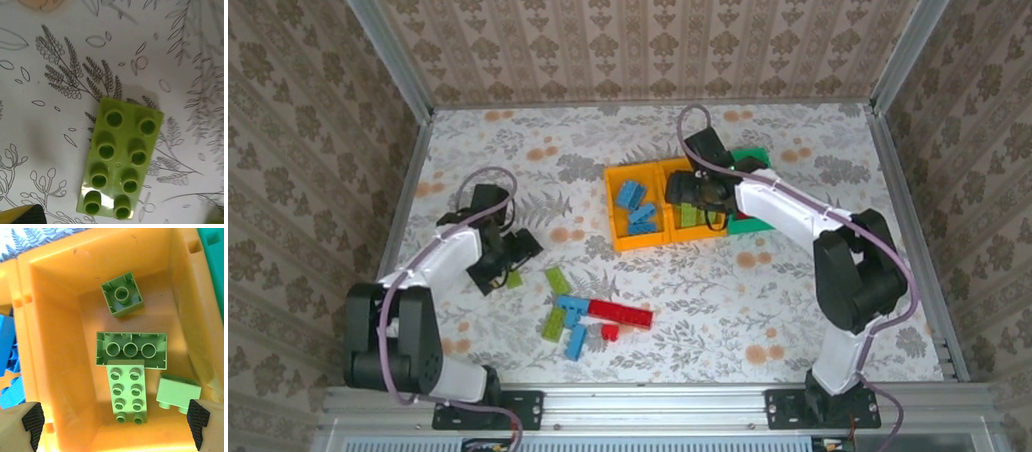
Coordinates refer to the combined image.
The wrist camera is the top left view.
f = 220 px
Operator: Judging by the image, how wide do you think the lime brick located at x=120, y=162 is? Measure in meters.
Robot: 0.031m
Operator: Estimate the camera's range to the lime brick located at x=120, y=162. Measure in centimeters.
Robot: 11.1cm
